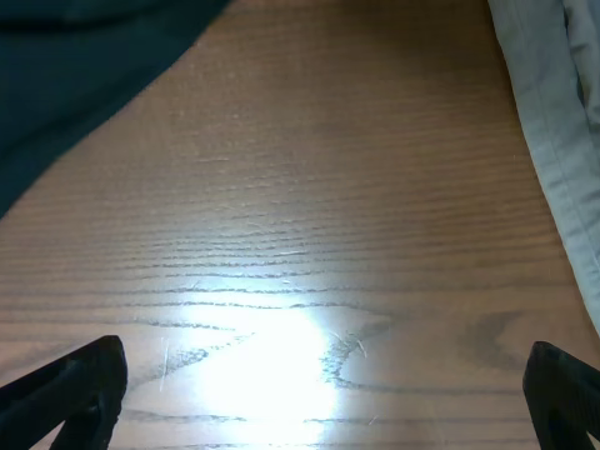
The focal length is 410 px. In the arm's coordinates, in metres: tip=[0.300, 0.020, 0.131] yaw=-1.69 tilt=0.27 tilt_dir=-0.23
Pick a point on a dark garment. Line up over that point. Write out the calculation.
Dark garment: pixel (41, 64)
Going straight down, the gripper lands at: (319, 243)
Error right in the picture: about -0.148 m
Error up in the picture: about 0.099 m
Picture right, in the arm's axes = (cos(yaw), sin(yaw)) = (cos(-1.69), sin(-1.69)) = (-0.119, -0.993)
Picture up, in the arm's axes = (-sin(yaw), cos(yaw)) = (0.993, -0.119)
Move = error right * picture right + error up * picture up = -0.148 * (-0.119, -0.993) + 0.099 * (0.993, -0.119) = (0.116, 0.135) m
Target = tip + move = (0.300, 0.020) + (0.116, 0.135) = (0.416, 0.155) m
Distance to move = sqrt(0.116^2 + 0.135^2) = 0.178 m
Lined up before moving (within 0.02 m)? 0.178 >= 0.02, so no
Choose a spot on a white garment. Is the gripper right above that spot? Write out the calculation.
White garment: pixel (555, 33)
Going straight down, the gripper lands at: (319, 243)
Error right in the picture: about 0.121 m
Error up in the picture: about 0.113 m
Picture right, in the arm's axes = (cos(yaw), sin(yaw)) = (cos(-1.69), sin(-1.69)) = (-0.119, -0.993)
Picture up, in the arm's axes = (-sin(yaw), cos(yaw)) = (0.993, -0.119)
Move = error right * picture right + error up * picture up = 0.121 * (-0.119, -0.993) + 0.113 * (0.993, -0.119) = (0.098, -0.134) m
Target = tip + move = (0.300, 0.020) + (0.098, -0.134) = (0.398, -0.114) m
Distance to move = sqrt(0.098^2 + (-0.134)^2) = 0.166 m
Lined up (within 0.02 m)? 0.166 >= 0.02, so no
